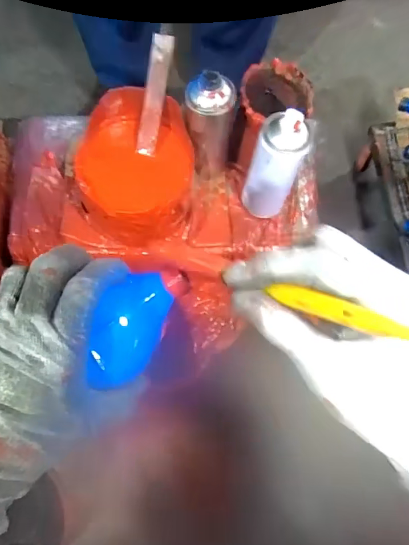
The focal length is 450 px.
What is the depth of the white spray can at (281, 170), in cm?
58.9
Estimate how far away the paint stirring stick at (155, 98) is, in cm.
57.7
